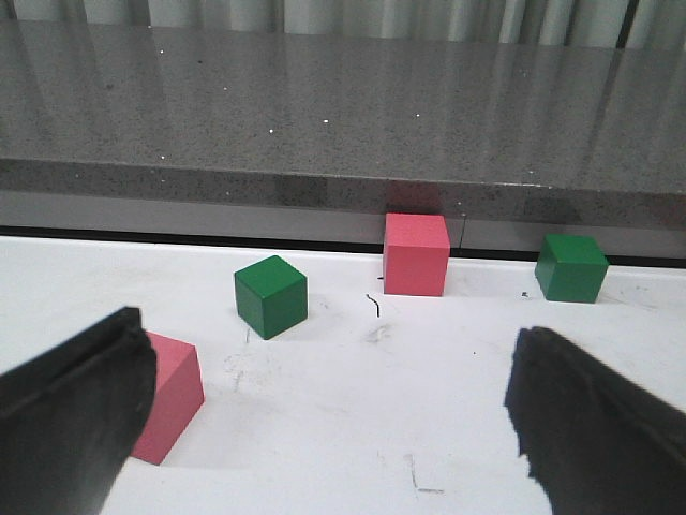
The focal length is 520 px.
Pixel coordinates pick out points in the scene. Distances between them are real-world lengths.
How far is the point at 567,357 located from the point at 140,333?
7.4 centimetres

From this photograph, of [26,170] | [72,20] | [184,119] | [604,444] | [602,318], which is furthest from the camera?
[72,20]

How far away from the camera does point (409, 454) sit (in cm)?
37.6

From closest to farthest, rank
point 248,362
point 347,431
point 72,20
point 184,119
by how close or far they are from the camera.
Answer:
point 347,431 → point 248,362 → point 184,119 → point 72,20

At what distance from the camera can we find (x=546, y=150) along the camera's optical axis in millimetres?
604

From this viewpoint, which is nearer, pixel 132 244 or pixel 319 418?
pixel 319 418

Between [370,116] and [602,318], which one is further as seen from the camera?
[370,116]

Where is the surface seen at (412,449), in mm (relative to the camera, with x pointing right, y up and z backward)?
(49, -155, -380)

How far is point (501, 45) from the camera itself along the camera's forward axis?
3.408 feet

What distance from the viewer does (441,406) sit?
412 mm

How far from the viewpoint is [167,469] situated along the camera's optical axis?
1.189 feet

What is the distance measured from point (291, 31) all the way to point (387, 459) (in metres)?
0.94

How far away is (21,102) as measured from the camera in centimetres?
68.4

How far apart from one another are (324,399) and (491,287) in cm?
22.3

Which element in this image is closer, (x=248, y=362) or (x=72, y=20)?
(x=248, y=362)

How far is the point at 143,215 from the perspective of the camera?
1.906 ft

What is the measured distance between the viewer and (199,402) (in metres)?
0.40

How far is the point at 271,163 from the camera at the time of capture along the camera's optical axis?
0.56 meters

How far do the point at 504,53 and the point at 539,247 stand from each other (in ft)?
1.80

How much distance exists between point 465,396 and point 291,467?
0.15 meters

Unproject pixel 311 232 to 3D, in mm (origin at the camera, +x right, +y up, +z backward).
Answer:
(-36, 2, -582)

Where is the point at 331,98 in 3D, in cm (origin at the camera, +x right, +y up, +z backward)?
(-1.7, 19.1, -74.2)

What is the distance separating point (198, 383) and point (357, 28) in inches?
35.42
